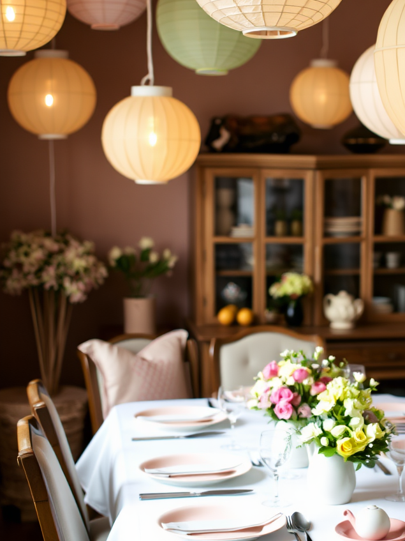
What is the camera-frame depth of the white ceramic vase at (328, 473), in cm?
218.6
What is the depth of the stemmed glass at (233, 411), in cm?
314.8
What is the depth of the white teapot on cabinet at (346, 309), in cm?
439.1
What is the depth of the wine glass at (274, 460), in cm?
213.7
